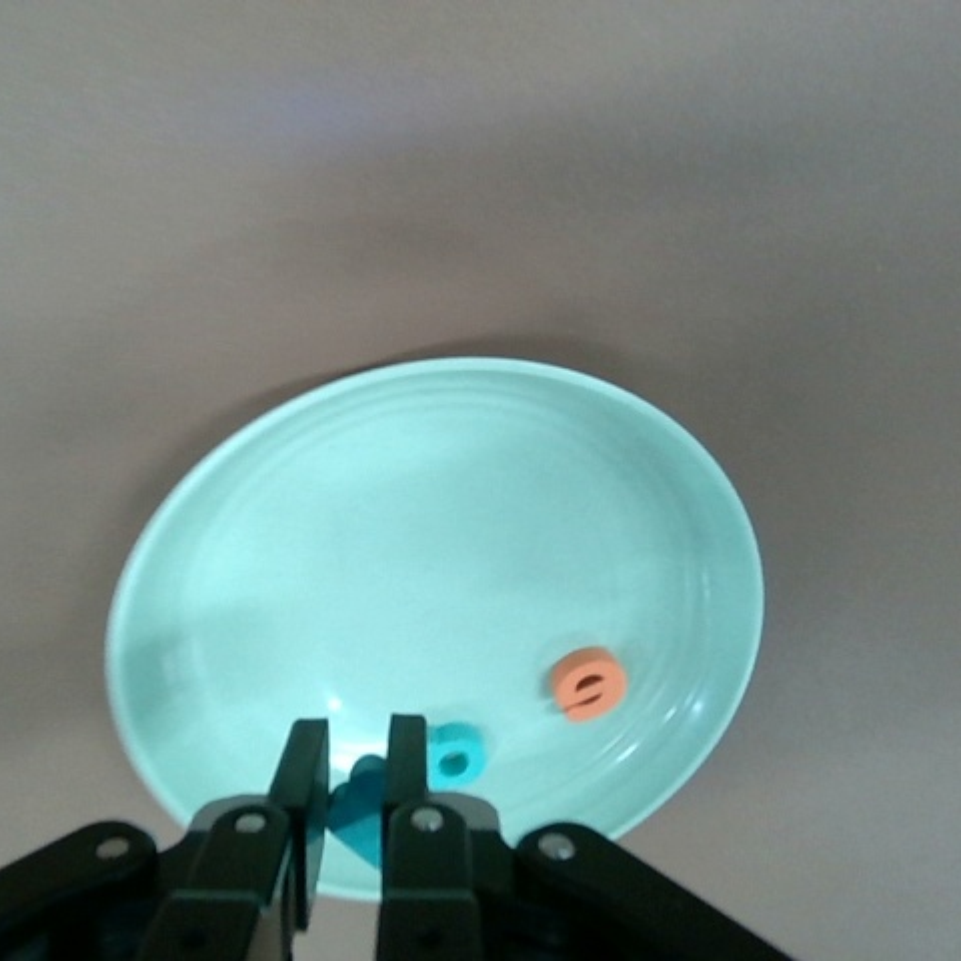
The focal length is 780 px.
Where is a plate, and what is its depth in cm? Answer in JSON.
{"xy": [411, 539], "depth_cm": 23.9}
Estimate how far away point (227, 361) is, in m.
0.21
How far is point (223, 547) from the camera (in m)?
0.23
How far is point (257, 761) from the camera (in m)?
0.27
